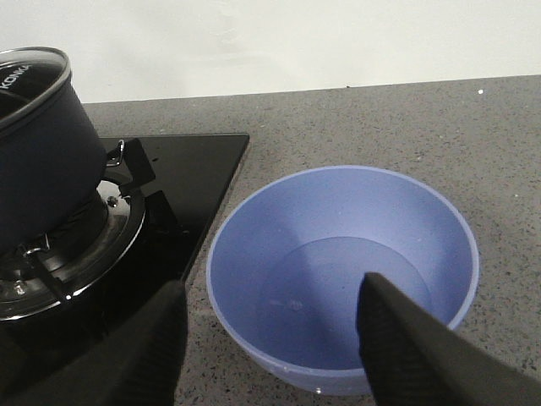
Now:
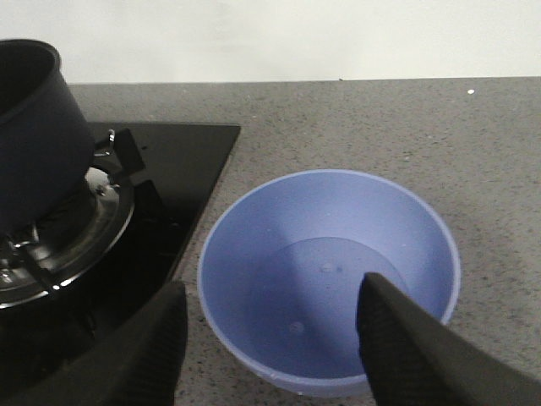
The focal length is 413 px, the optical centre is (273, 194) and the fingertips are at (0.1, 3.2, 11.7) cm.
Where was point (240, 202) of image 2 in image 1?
[247, 202]
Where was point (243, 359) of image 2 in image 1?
[254, 352]
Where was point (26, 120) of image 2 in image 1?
[37, 127]
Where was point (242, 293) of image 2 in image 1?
[253, 295]
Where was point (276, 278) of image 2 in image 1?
[289, 279]
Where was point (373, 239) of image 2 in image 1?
[387, 237]
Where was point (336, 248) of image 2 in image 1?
[350, 247]
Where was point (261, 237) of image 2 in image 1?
[271, 237]
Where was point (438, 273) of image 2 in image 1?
[457, 268]
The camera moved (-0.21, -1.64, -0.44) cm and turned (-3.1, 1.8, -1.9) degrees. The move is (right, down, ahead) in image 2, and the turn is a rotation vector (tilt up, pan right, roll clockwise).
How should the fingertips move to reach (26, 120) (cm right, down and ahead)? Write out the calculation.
Match in image 1: (37, 127)
Lens distortion: small
With the camera's turn undone = (37, 127) rotated by (3.1, -1.8, 1.9) degrees = (20, 94)
Parallax in y = 94 - 120 = -26 px
Pixels from centre = 94 - 194 = -100 px
Depth = (focal length * move down - pixels from centre * move ahead) / parallax = (413 * (-1.64) - (-100) * (-0.44)) / (-26) = (-677.32 - 44) / (-26) = -721.32 / (-26) = 27.7 cm
Right of the camera: about -16.4 cm
Down from the camera: about -4.9 cm
From the fingertips = (right, down, depth) - fingertips = (-16.4, -4.9, 27.7) - (0.1, 3.2, 11.7) = (-16.5, -8.1, 16.0) cm
Is that point where the fingertips would close? no
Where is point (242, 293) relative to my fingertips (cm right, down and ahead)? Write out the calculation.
Match in image 1: (253, 295)
Lens distortion: small
With the camera's turn undone = (253, 295) rotated by (3.1, -1.8, 1.9) degrees = (237, 271)
Parallax in y = 271 - 293 = -22 px
Pixels from centre = 271 - 194 = 77 px
Depth = (focal length * move down - pixels from centre * move ahead) / parallax = (413 * (-1.64) - 77 * (-0.44)) / (-22) = (-677.32 - (-33.88)) / (-22) = -643.44 / (-22) = 29.2 cm
Right of the camera = (x - centre x) * depth / focal length = (242 - 273) * 29.2 / 413 = -2.2 cm
Down from the camera = (y - centre y) * depth / focal length = (293 - 194) * 29.2 / 413 = 7.0 cm
From the fingertips = (right, down, depth) - fingertips = (-2.2, 7.0, 29.2) - (0.1, 3.2, 11.7) = (-2.3, 3.8, 17.5) cm
Is that point where the fingertips would close? no
